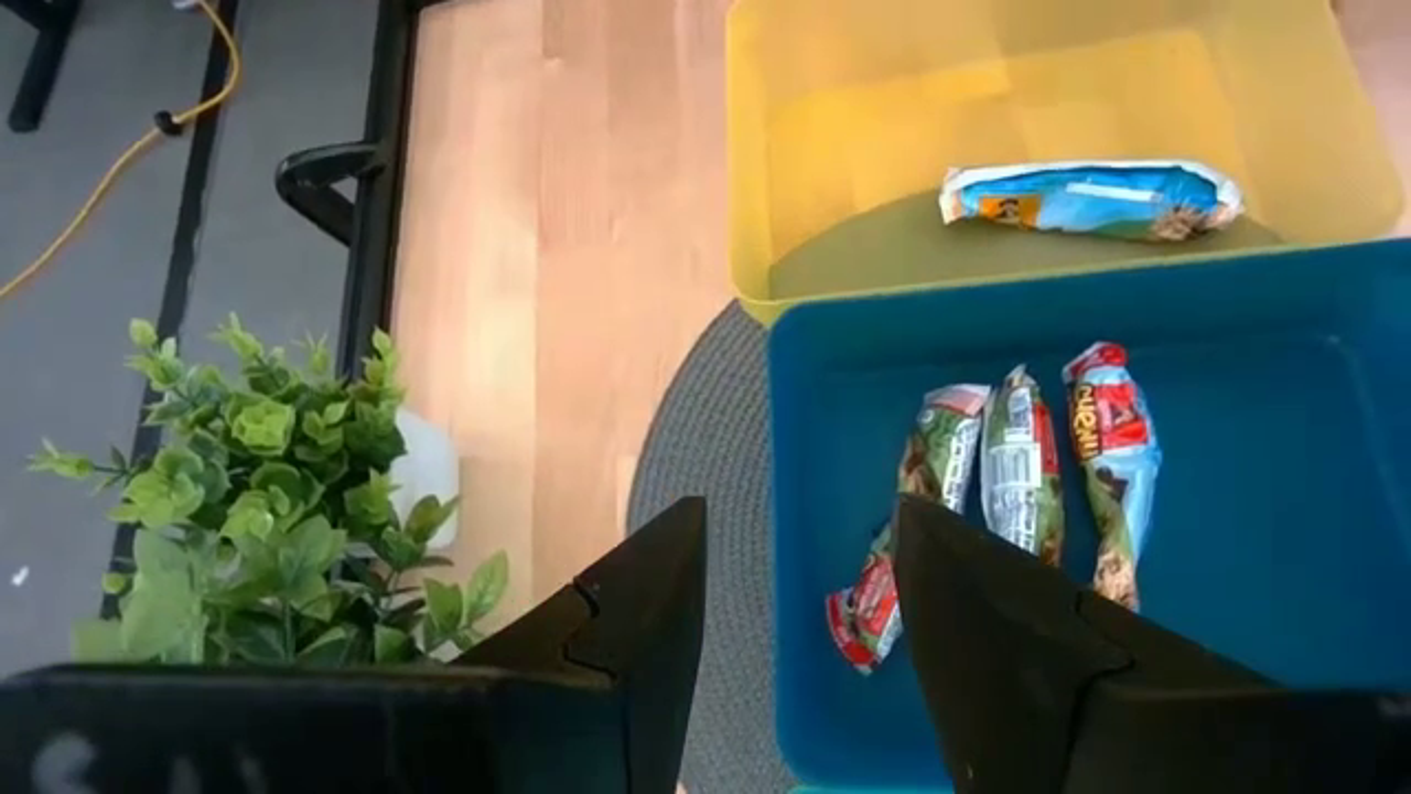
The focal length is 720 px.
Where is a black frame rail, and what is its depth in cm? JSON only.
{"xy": [360, 221], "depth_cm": 46.2}
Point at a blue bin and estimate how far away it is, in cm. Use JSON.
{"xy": [1266, 338], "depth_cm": 31.9}
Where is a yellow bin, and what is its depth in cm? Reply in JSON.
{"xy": [885, 89], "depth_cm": 41.3}
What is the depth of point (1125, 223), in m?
0.33
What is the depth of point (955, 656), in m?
0.08
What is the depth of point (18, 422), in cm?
176.1
